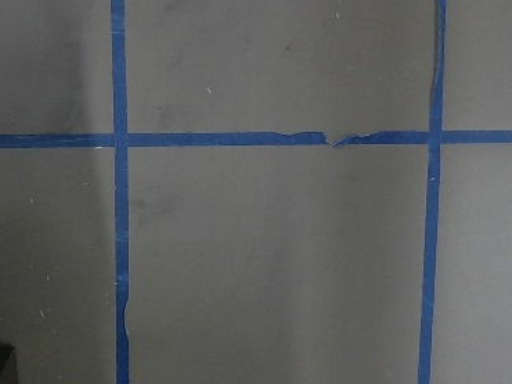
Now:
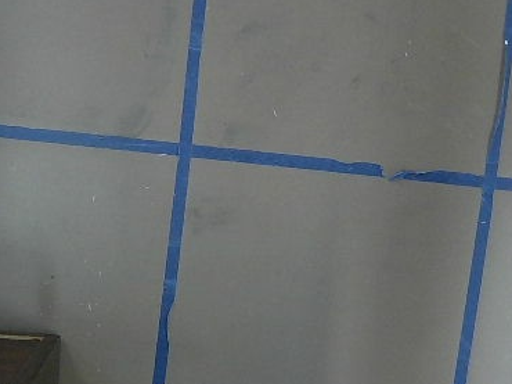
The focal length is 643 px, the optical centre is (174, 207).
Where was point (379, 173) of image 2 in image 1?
[323, 141]
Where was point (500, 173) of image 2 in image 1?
[445, 127]
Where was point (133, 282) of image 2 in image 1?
[84, 282]
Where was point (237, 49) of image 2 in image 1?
[162, 28]
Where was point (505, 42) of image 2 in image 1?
out of view
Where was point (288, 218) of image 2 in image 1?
[235, 198]
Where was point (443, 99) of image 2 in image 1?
[380, 57]
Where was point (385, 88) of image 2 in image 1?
[319, 52]
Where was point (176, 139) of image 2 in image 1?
[110, 129]
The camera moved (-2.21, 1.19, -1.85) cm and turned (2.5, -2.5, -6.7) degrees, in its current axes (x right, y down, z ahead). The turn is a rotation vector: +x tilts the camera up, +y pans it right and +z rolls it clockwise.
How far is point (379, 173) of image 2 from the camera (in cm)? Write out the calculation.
In image 1: (323, 141)
Lens distortion: small
Without the rotation = (323, 141) rotated by (-2.5, 2.5, 6.7) degrees = (357, 188)
Shift in x = 357 - 379 = -22 px
Pixels from centre = 357 - 174 = 183 px
Depth = (focal length × move right - pixels from centre × move ahead) / shift = (643 × (-2.21) - 183 × (-1.85)) / (-22) = (-1421.03 - (-338.55)) / (-22) = -1082.48 / (-22) = 49.2 cm
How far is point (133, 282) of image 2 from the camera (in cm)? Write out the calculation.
In image 1: (84, 282)
Lens distortion: small
Without the rotation = (84, 282) rotated by (-2.5, 2.5, 6.7) degrees = (102, 301)
Shift in x = 102 - 133 = -31 px
Pixels from centre = 102 - 174 = -72 px
Depth = (focal length × move right - pixels from centre × move ahead) / shift = (643 × (-2.21) - (-72) × (-1.85)) / (-31) = (-1421.03 - 133.2) / (-31) = -1554.23 / (-31) = 50.1 cm
